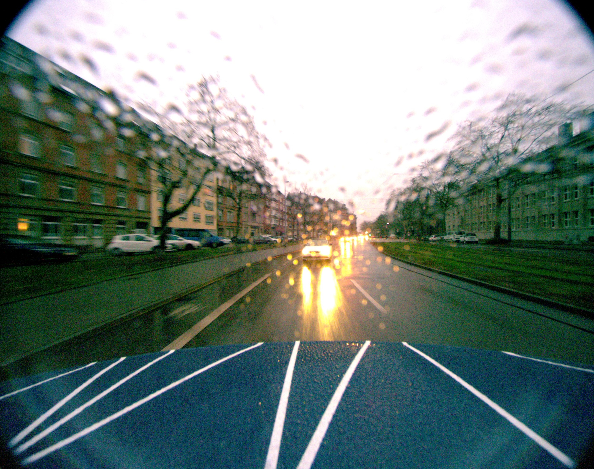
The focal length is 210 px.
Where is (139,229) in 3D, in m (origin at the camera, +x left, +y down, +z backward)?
(20.15, -0.99, -26.44)

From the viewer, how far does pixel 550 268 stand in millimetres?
8227

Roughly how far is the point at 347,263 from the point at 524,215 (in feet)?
135

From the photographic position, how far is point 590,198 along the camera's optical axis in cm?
2433

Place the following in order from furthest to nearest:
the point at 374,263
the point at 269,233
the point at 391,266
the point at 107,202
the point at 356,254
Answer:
the point at 269,233 → the point at 107,202 → the point at 356,254 → the point at 374,263 → the point at 391,266

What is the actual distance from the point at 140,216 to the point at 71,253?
761 inches

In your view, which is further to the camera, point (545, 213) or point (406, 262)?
point (545, 213)

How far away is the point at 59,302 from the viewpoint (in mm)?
5193

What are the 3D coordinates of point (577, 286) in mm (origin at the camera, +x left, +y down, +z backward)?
(-7355, 1307, -5499)

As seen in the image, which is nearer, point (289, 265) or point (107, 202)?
point (289, 265)

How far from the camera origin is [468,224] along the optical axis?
174 feet

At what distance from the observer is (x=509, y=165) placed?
2378 cm

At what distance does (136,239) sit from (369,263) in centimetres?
1522

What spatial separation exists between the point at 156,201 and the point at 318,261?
2624 centimetres

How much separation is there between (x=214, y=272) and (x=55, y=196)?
21.0m

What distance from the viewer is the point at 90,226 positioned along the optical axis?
844 inches

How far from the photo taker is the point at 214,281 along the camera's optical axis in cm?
800

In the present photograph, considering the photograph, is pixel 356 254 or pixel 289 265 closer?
pixel 289 265

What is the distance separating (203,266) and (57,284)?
5.09m

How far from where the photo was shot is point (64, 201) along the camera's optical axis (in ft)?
64.4

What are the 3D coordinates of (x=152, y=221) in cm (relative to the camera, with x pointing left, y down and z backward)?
(1943, -210, -2788)

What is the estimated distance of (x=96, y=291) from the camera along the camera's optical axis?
6136mm

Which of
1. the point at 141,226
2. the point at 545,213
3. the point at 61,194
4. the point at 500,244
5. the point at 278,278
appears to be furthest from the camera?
the point at 545,213
